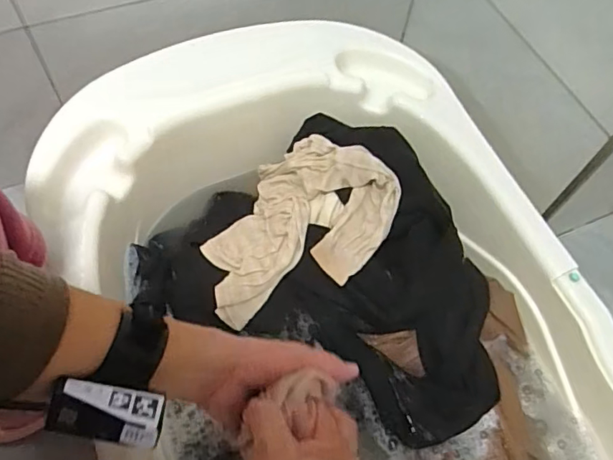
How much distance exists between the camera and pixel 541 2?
61.3 centimetres

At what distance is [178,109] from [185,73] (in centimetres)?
5.4

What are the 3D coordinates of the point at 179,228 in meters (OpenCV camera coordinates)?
(-0.170, -0.002, 0.698)

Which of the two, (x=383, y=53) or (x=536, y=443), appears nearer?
(x=536, y=443)

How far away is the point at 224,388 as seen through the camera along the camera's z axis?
0.413 meters

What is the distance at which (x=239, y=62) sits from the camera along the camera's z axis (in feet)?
2.169

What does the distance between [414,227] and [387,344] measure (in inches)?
5.47

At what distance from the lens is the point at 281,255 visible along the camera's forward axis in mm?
612

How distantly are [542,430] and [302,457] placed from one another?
1.168ft

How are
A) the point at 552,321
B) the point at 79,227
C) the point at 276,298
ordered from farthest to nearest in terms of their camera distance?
the point at 552,321 → the point at 276,298 → the point at 79,227

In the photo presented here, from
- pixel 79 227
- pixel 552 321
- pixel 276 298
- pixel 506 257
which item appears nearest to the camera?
pixel 79 227

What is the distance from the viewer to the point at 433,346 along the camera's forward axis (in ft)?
1.922

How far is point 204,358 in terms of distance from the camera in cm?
40.6

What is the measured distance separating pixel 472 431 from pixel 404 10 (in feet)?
1.998

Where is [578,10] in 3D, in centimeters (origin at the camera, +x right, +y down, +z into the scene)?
(29.4, -23.7, 57.2)

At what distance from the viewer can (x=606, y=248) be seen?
83.0 cm

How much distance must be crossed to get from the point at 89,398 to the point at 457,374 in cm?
39.1

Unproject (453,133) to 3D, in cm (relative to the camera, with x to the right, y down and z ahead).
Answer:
(18.4, -12.0, 65.8)

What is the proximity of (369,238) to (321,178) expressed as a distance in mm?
93

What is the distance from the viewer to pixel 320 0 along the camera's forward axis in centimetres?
75.1

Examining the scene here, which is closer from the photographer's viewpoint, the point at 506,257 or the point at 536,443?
the point at 536,443

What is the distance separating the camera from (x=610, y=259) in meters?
0.830

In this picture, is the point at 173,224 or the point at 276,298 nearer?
the point at 276,298
